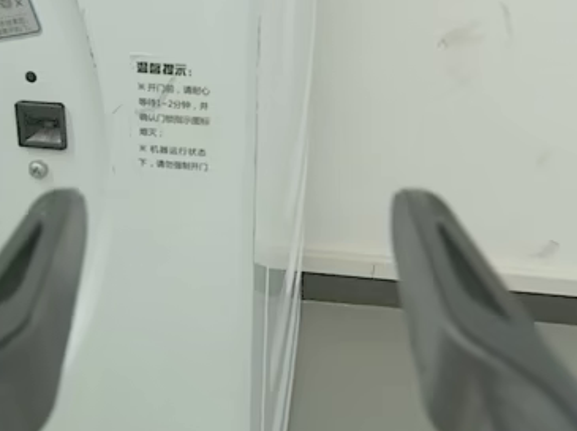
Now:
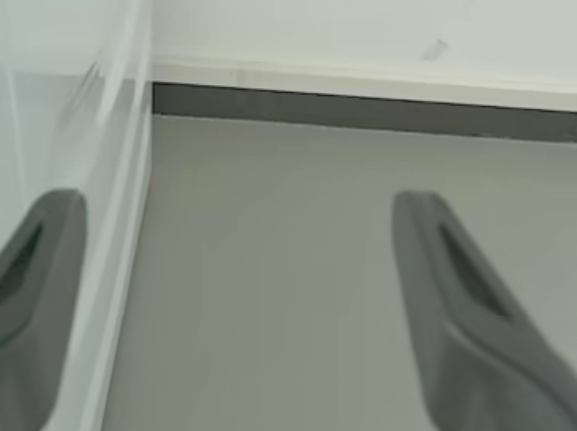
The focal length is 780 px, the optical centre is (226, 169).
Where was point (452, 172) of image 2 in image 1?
[570, 359]
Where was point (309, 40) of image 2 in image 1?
hidden
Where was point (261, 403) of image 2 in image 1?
out of view
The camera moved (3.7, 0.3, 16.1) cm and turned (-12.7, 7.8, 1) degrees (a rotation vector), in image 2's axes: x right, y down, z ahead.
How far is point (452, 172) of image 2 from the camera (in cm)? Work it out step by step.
Match in image 1: (570, 359)
Lens distortion: small
Corrected for the turn = (570, 359) rotated by (12.7, -7.8, -1) degrees = (444, 173)
Parallax in x = 444 − 452 = -8 px, too small to triangulate
Estimated depth ≈ 87.1 cm
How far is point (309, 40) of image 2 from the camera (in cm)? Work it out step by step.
Match in image 1: hidden, so can't triangulate
Estimated depth ≈ 87.1 cm
